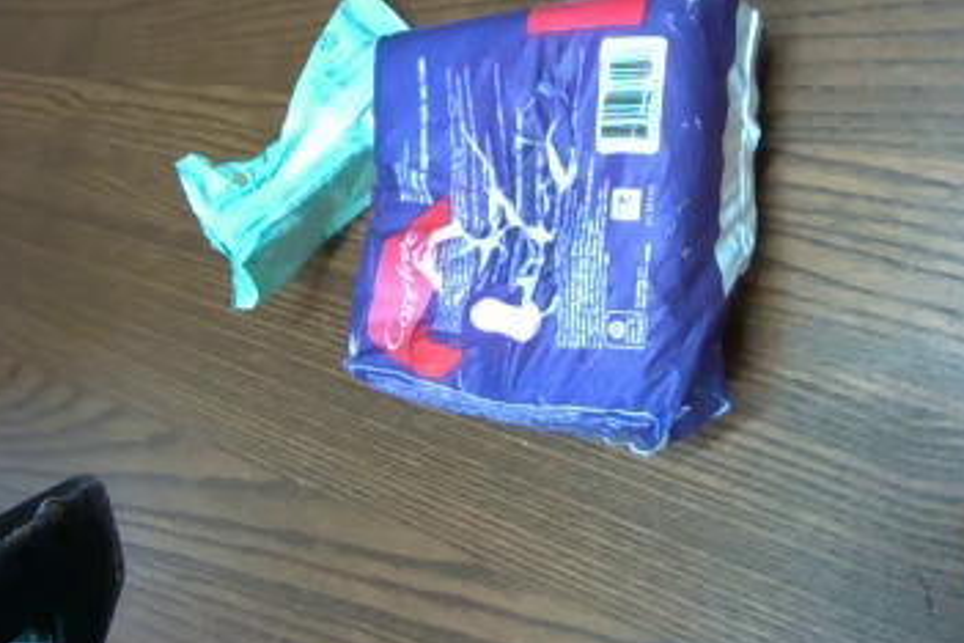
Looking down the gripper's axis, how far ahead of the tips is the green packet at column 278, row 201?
~24.8 cm
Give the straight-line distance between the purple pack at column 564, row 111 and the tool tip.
~17.5 cm
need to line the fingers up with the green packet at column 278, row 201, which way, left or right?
Left
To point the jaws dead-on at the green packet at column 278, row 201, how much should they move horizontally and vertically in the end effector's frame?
10.5 cm to the left, 7.5 cm down
